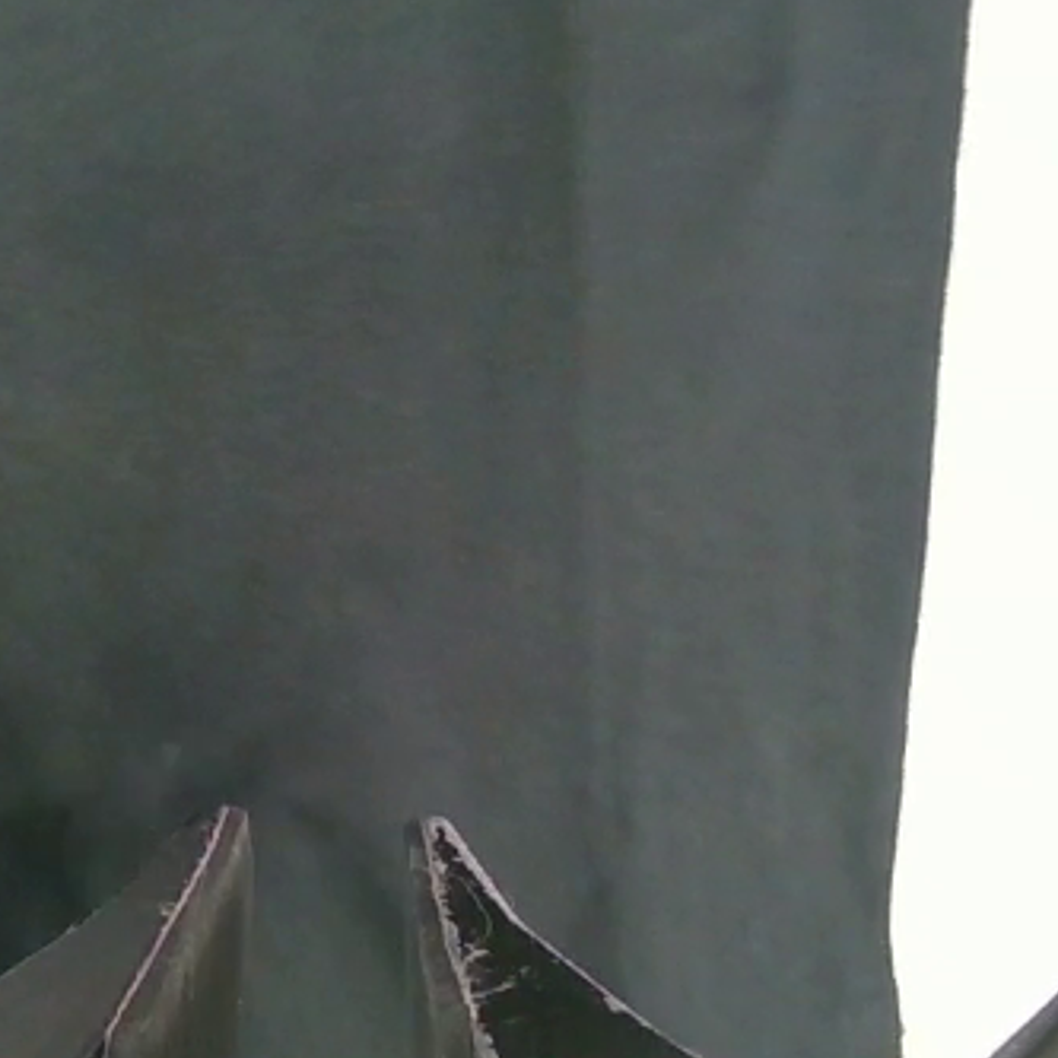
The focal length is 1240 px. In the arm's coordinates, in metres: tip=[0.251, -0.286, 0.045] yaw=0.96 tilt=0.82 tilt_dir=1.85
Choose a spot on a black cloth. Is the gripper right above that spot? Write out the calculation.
Black cloth: pixel (312, 335)
Going straight down, the gripper lands at: (184, 751)
Gap right in the image ≈ 0.022 m
Gap up in the image ≈ 0.059 m
Image right, in the arm's axes = (cos(yaw), sin(yaw)) = (cos(0.96), sin(0.96)) = (0.574, 0.819)
Image up, in the arm's axes = (-sin(yaw), cos(yaw)) = (-0.819, 0.574)
Move = gap right × image right + gap up × image up = 0.022 × (0.574, 0.819) + 0.059 × (-0.819, 0.574) = (-0.036, 0.052) m
Goal = tip + move = (0.251, -0.286) + (-0.036, 0.052) = (0.215, -0.234) m
Distance to move = √((-0.036)² + 0.052²) = 0.063 m
Lined up (within 0.02 m)? 0.063 ≥ 0.02, so no
